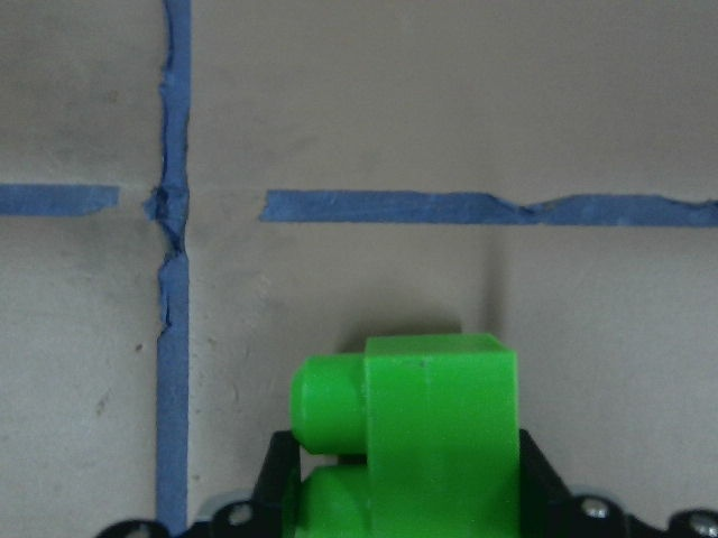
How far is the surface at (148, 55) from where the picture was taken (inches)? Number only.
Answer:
6.5
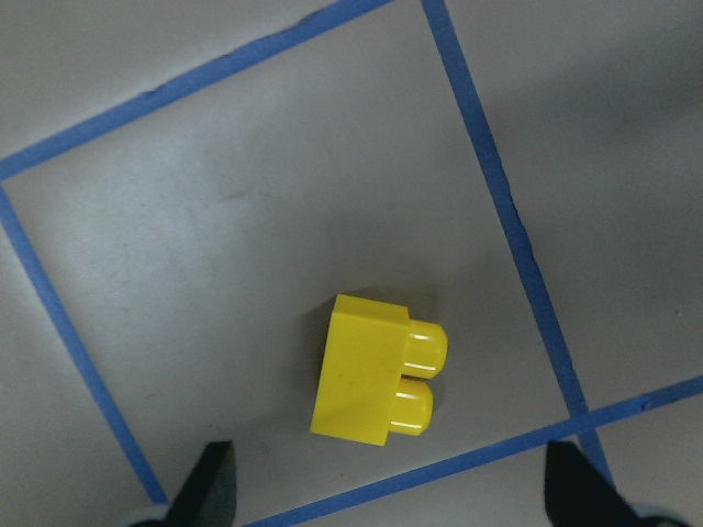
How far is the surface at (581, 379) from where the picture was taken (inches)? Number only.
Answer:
10.4
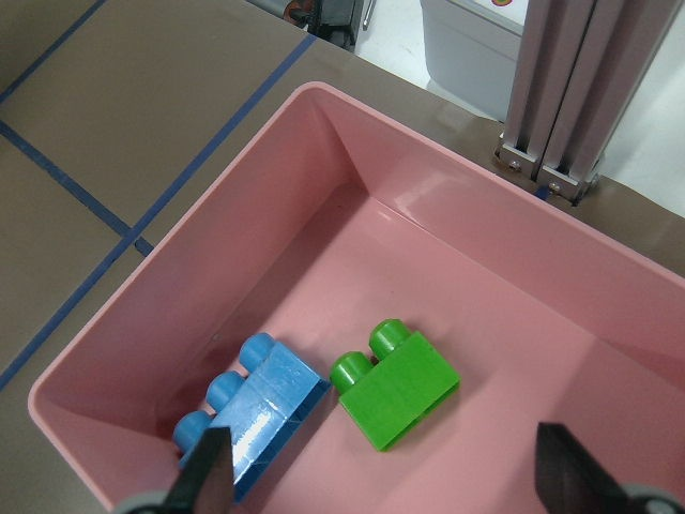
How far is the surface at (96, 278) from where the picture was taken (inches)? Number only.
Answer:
15.9
